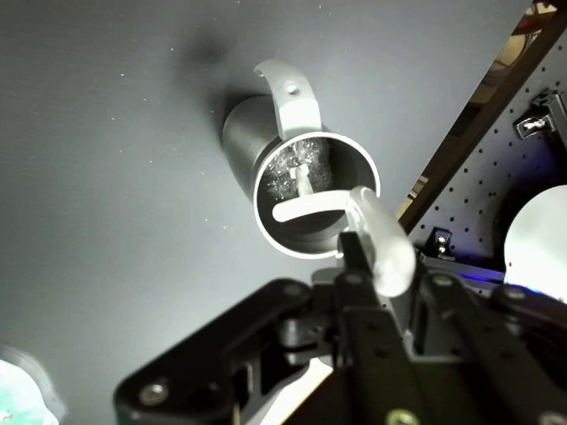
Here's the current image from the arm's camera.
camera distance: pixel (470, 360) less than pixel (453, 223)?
yes
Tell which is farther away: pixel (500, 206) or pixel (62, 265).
pixel (500, 206)
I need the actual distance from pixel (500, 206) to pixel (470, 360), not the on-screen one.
about 55.0 centimetres
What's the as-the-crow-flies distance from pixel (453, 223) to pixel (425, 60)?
about 21.4 centimetres
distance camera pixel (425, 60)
about 49.3 centimetres
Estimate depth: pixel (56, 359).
about 53.2 centimetres
